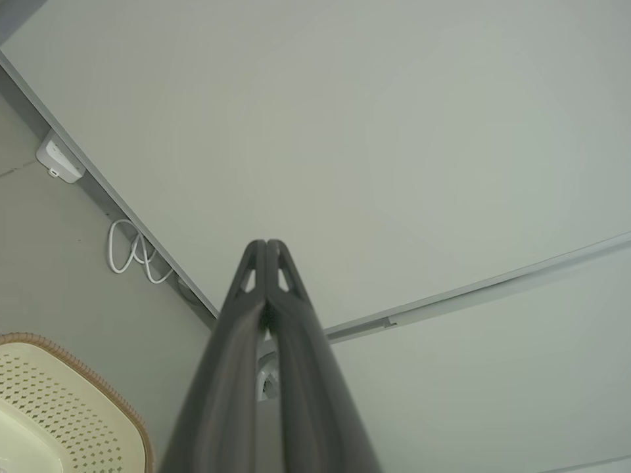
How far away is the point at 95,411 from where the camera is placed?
1.367 ft

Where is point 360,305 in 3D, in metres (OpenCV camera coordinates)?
(0.119, 0.185, 0.886)

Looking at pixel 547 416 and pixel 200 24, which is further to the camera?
pixel 547 416

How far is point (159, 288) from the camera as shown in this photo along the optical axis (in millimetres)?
792

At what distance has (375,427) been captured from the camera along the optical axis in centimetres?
118.1

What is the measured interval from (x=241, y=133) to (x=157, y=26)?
0.751 ft

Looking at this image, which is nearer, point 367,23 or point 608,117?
point 367,23

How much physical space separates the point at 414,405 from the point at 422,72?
3.446ft

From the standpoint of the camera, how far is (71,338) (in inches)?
20.74

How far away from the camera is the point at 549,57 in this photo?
0.58m

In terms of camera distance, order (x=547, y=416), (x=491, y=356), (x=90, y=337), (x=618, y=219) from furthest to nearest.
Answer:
(x=547, y=416) → (x=491, y=356) → (x=618, y=219) → (x=90, y=337)

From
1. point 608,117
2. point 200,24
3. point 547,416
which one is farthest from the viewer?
point 547,416

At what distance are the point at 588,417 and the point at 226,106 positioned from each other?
1577mm

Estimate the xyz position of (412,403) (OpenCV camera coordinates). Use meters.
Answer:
(0.328, 0.569, 1.144)

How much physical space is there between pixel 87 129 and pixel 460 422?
145.6 centimetres

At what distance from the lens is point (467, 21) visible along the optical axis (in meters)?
0.54

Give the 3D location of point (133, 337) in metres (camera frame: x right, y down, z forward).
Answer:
(-0.397, 0.223, 0.662)

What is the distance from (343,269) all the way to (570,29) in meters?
0.61

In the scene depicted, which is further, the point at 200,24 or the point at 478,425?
the point at 478,425

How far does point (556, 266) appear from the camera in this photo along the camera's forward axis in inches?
32.69

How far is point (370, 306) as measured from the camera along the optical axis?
888mm

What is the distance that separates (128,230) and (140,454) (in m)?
0.51

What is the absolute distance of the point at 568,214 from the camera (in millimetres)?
752
